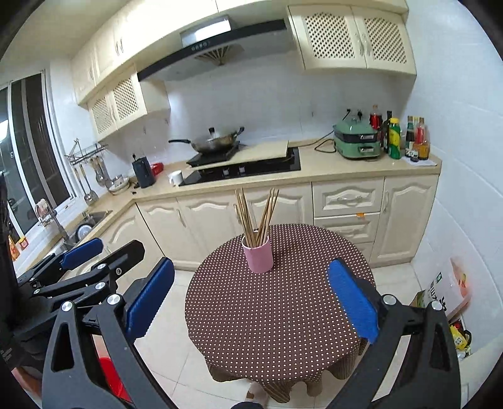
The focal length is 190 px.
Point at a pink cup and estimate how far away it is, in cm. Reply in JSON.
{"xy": [259, 257], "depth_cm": 53.5}
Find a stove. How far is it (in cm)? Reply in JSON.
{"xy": [289, 164], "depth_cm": 107.2}
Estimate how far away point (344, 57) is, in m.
0.738
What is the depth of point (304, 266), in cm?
55.4
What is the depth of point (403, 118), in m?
1.020
